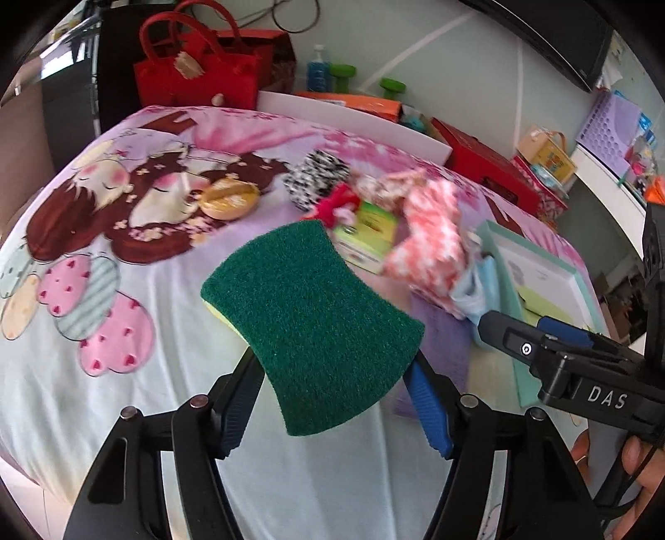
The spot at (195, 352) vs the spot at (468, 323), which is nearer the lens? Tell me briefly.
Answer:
Going with the spot at (195, 352).
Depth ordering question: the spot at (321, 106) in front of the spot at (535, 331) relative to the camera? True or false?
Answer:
false
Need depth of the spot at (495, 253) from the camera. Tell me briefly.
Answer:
Maybe 25.0 cm.
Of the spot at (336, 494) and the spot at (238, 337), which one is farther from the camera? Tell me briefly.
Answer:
The spot at (238, 337), by depth.
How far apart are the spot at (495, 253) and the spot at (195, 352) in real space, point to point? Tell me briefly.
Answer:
Looks like 30.4 cm.
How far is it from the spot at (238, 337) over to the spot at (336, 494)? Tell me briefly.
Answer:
Around 11.0 cm, point to point.
